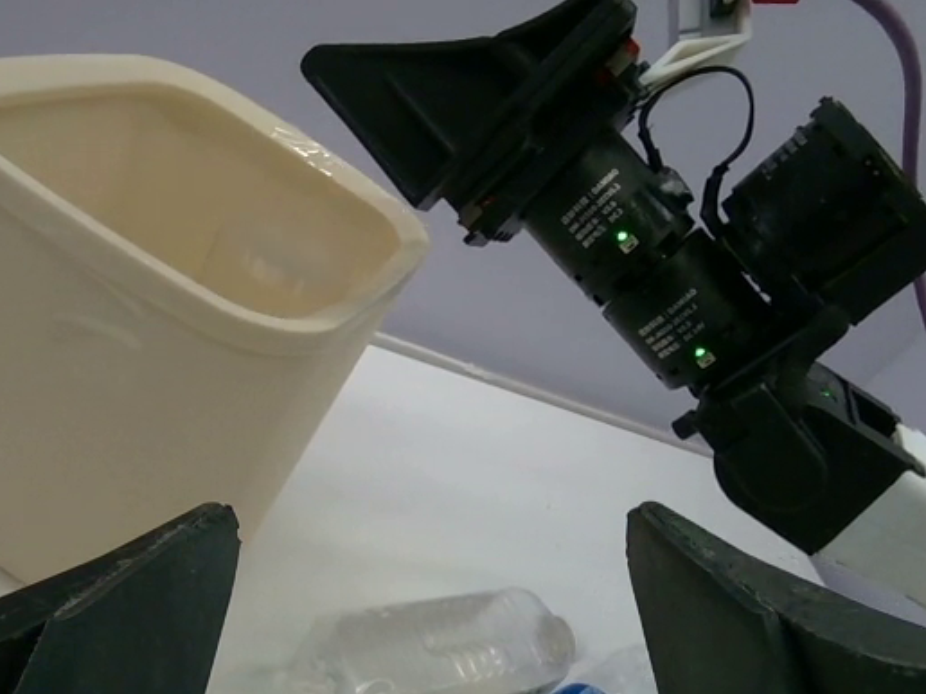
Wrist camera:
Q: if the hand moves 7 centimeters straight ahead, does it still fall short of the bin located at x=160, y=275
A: Yes.
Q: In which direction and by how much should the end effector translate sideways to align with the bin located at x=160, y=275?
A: Lining my fingers up with the bin located at x=160, y=275 takes a sideways move of 10.6 centimeters left.
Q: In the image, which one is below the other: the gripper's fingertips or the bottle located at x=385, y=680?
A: The bottle located at x=385, y=680 appears below the gripper's fingertips in the image.
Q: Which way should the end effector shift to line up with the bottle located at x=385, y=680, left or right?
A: Relative to the gripper, the bottle located at x=385, y=680 is on the left.
